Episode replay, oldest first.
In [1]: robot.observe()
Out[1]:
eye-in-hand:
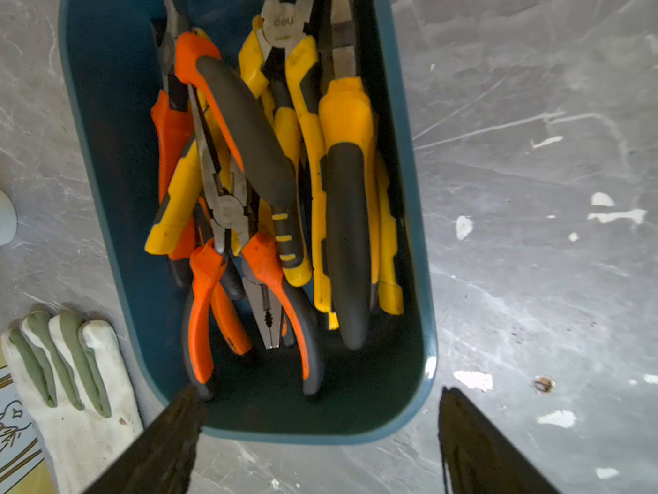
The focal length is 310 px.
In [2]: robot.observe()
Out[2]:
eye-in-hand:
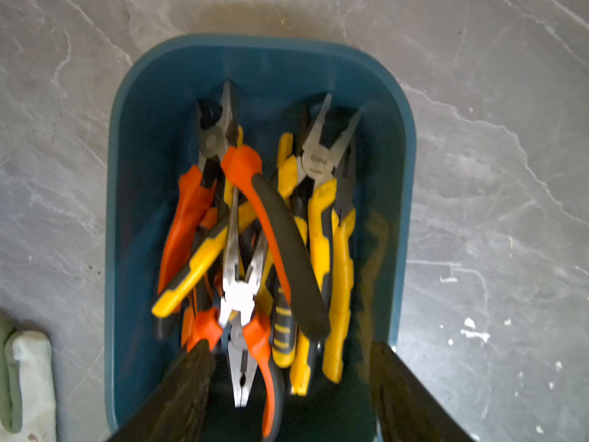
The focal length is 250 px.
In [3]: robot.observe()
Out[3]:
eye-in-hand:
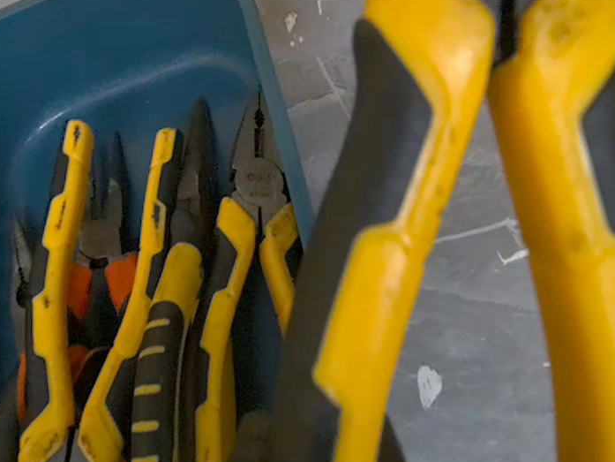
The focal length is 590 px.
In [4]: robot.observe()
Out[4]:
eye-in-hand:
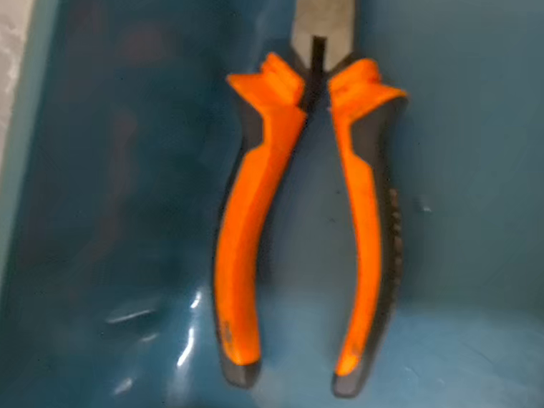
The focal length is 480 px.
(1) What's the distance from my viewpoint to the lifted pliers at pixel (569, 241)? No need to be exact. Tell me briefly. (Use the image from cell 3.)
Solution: I'd say 7 cm.
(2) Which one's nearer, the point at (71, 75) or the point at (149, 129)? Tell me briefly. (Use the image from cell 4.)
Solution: That's the point at (71, 75).
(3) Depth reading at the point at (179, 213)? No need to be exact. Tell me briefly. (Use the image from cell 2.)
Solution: Its depth is about 16 cm.
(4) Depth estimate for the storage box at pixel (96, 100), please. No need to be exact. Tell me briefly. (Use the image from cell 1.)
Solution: 16 cm.
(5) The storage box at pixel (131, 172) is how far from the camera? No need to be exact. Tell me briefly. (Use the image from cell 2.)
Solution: Somewhere near 14 cm.
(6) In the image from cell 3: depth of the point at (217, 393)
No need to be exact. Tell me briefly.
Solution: Roughly 21 cm.
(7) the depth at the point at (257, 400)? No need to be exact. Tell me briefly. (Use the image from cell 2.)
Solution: About 20 cm.
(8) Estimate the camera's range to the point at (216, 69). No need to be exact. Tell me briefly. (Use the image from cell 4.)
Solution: Approximately 16 cm.
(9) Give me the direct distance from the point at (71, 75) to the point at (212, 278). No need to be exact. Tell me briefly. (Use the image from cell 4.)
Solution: The distance is about 6 cm.
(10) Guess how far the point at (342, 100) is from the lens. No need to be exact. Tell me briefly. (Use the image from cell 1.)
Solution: Roughly 13 cm from the viewpoint.
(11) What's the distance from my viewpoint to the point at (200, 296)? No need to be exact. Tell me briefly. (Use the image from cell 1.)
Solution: Somewhere near 16 cm.
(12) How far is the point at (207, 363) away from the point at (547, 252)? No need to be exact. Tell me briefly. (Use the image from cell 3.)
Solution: I'd say 16 cm.
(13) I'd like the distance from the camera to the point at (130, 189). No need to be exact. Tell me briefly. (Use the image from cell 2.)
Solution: 14 cm, roughly.
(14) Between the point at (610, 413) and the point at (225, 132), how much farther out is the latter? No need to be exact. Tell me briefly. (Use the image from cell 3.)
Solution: It's 20 cm farther away.
